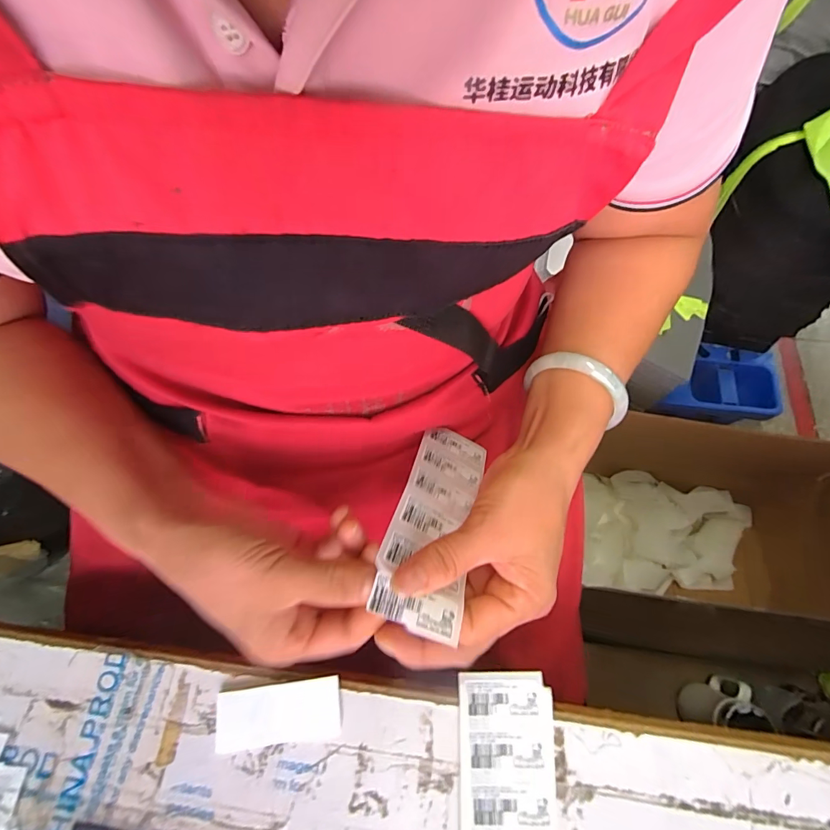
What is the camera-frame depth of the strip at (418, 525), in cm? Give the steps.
Edges: (451, 431), (411, 633)
Real size across the line of sight: about 12.8 cm
Size in pixels = sqrt((451 - 411)^2 + (633 - 431)^2) = 206 px
Focal length: about 410 px
Distance from the camera = focal length * real size / size in pixels = 410 * 12.8 / 206 = 25.5 cm
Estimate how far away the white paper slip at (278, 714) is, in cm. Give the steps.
Edges: (215, 721), (341, 709)
Real size across the line of sight: about 7.9 cm
Size in pixels = sqrt((341 - 215)^2 + (721 - 709)^2) = 127 px
Distance from the camera = focal length * real size / size in pixels = 410 * 7.9 / 127 = 25.5 cm
